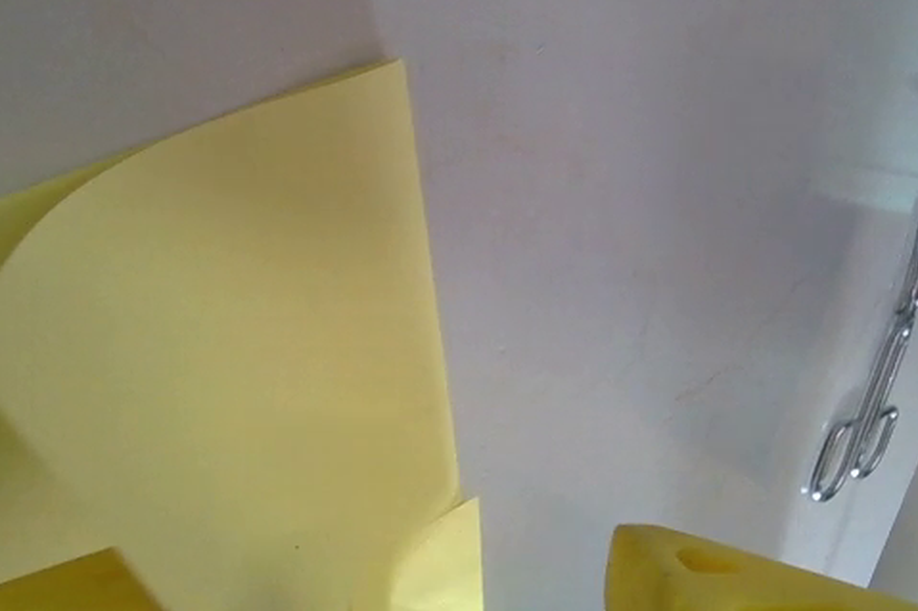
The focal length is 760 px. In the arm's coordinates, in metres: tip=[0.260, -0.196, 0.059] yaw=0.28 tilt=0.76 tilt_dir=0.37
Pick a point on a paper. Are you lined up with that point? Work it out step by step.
Paper: pixel (209, 341)
Going straight down, the gripper lands at: (225, 425)
Error right in the image: about -0.001 m
Error up in the image: about 0.015 m
Image right, in the arm's axes = (cos(yaw), sin(yaw)) = (cos(0.28), sin(0.28)) = (0.961, 0.276)
Image up, in the arm's axes = (-sin(yaw), cos(yaw)) = (-0.276, 0.961)
Move = error right * image right + error up * image up = -0.001 * (0.961, 0.276) + 0.015 * (-0.276, 0.961) = (-0.005, 0.014) m
New position = tip + move = (0.260, -0.196) + (-0.005, 0.014) = (0.255, -0.182) m
Length of the move = sqrt((-0.005)^2 + 0.014^2) = 0.015 m
Lined up (within 0.02 m)? 0.015 < 0.02, so yes
